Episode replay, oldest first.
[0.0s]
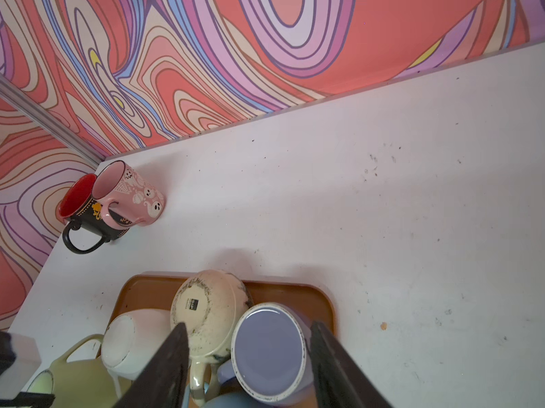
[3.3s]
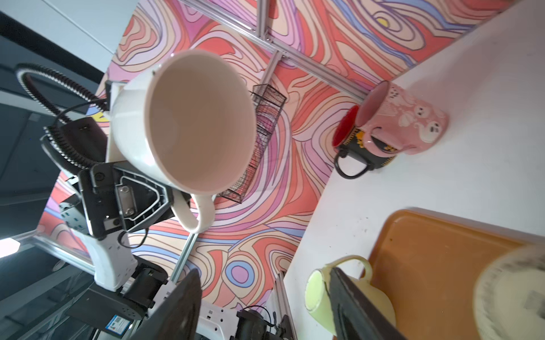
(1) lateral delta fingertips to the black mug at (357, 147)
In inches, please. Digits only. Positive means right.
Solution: 8.3
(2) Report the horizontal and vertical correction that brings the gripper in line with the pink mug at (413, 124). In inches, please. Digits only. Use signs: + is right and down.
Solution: (9.8, -0.4)
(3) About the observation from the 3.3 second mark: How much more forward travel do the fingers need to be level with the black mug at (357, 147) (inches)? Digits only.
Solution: 13.5
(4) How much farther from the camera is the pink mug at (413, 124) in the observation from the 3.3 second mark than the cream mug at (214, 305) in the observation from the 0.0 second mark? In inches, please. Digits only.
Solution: 2.2
